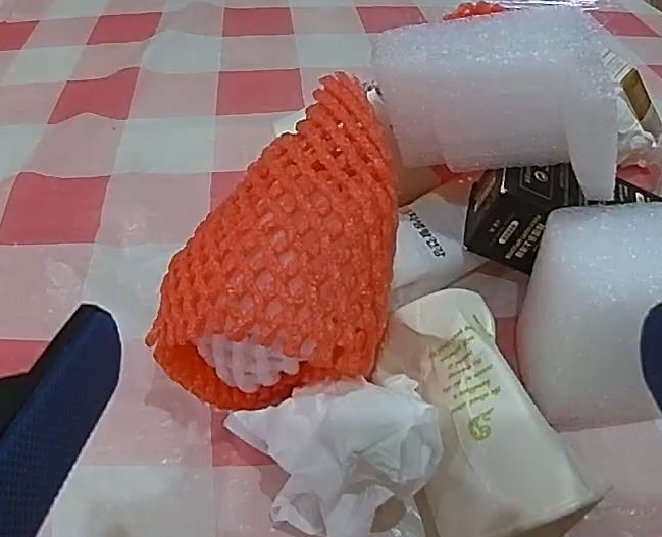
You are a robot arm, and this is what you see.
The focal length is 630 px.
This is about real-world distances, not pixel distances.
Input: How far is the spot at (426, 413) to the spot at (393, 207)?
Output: approx. 6.6 centimetres
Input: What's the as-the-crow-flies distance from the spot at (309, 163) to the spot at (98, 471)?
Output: approx. 13.3 centimetres
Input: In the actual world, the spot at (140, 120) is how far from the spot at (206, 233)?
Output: approx. 19.4 centimetres
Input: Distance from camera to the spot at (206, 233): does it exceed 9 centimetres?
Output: yes
